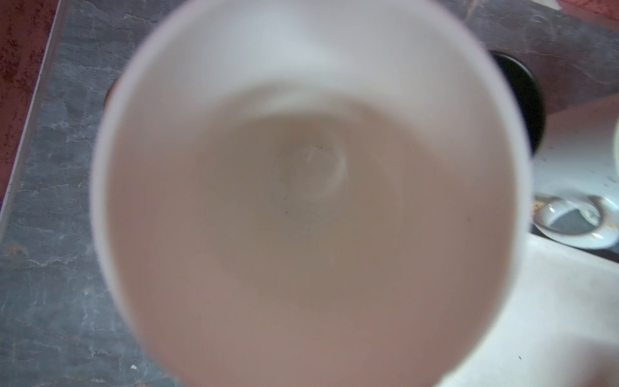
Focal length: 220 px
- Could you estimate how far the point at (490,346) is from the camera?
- 248 mm
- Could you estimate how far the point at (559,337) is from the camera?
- 254 mm
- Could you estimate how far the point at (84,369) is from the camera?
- 226 mm
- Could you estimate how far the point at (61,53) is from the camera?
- 227 mm
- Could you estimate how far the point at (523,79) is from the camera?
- 153 mm
